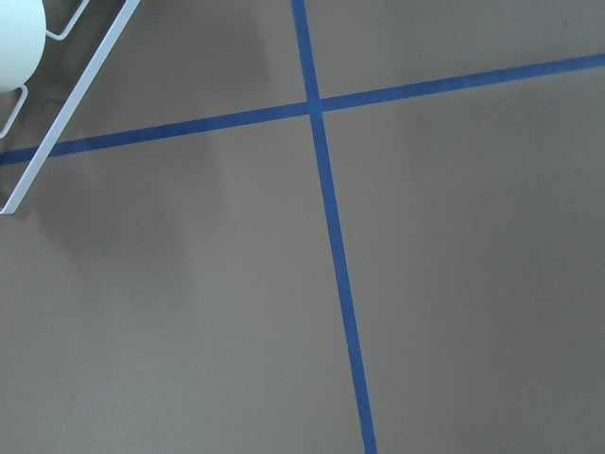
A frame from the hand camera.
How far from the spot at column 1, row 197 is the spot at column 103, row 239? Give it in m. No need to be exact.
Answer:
approx 0.08 m
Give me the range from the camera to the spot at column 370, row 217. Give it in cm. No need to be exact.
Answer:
It's about 35 cm away.
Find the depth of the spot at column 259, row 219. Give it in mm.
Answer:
345 mm or so.
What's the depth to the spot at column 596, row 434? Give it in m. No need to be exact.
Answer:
The camera is 0.36 m from the spot at column 596, row 434.
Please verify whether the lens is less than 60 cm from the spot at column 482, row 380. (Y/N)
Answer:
Y.
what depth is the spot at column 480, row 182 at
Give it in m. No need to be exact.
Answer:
Its depth is about 0.35 m.
